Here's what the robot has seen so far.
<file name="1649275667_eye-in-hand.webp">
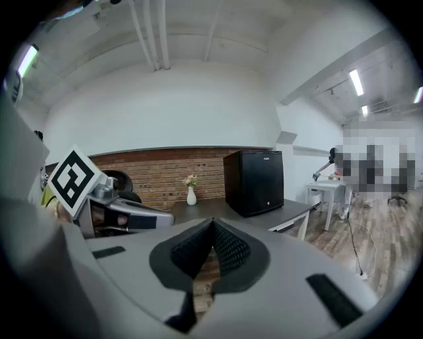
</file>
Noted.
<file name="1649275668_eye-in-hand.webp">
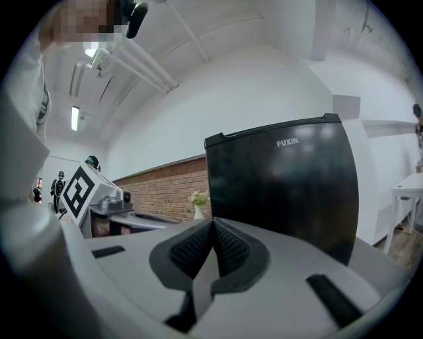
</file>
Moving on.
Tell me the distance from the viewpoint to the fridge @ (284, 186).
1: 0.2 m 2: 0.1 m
1
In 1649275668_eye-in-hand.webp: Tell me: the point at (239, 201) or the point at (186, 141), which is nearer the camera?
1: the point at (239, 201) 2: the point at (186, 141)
1
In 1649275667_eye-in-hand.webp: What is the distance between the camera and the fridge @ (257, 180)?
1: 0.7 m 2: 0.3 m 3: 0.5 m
1
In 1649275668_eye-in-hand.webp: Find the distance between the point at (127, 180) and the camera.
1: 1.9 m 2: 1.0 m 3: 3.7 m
1
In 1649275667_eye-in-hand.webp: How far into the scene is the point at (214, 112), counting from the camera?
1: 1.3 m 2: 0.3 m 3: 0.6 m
1
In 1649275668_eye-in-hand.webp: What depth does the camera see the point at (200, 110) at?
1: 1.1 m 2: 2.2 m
1
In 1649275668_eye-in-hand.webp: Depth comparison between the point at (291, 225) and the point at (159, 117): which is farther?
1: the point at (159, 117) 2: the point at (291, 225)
1
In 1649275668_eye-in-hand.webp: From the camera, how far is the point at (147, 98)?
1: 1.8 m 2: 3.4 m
1
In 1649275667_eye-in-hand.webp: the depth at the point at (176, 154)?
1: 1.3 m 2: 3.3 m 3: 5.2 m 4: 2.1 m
1
